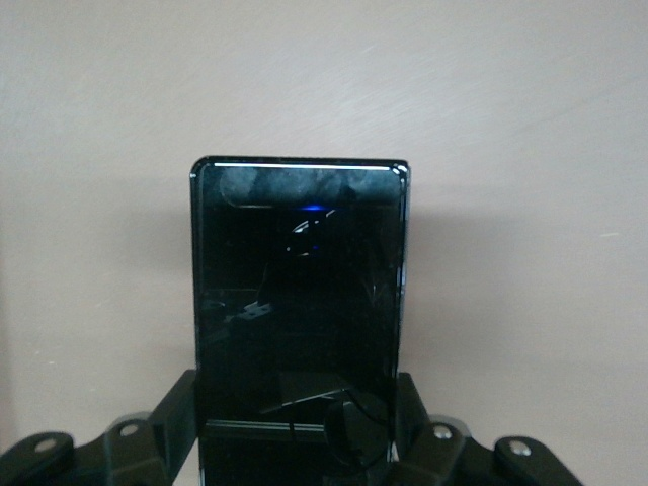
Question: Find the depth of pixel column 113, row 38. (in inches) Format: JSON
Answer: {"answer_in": 7.0}

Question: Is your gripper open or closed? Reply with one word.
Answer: Open

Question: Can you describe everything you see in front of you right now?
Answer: A glossy black, flat object that looks like a phone is upright between my two black gripper fingers. Its shiny surface shows reflections and a small blue glint near the top. Behind it is a plain, light greyish-beige surface with soft shadows and a few faint marks.

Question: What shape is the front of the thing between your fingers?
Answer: It is a tall rectangle with rounded corners.

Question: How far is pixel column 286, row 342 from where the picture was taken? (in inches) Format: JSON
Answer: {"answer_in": 5.1}

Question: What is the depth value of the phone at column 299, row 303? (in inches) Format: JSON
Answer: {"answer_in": 5.0}

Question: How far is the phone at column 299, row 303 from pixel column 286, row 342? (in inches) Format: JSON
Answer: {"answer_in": 0.6}

